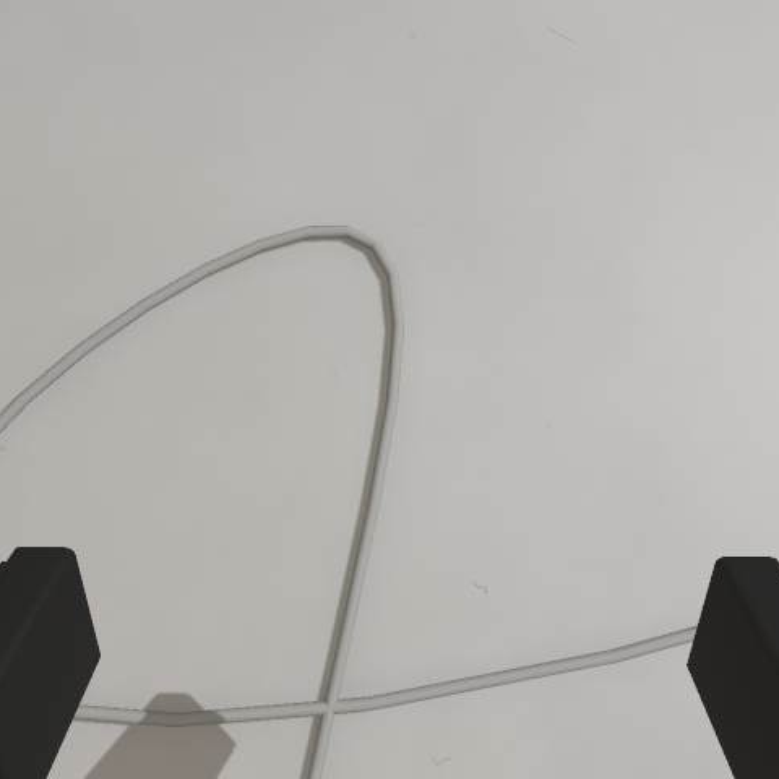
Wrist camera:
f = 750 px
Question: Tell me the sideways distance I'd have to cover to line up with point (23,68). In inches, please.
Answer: Left by 3.9 in

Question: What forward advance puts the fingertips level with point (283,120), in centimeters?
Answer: 14.0 cm

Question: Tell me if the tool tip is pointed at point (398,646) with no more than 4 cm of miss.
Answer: No

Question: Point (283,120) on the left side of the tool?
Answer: Yes

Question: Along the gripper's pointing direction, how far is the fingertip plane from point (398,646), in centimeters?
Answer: 5.9 cm

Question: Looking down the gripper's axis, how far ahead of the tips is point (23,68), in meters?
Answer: 0.144 m

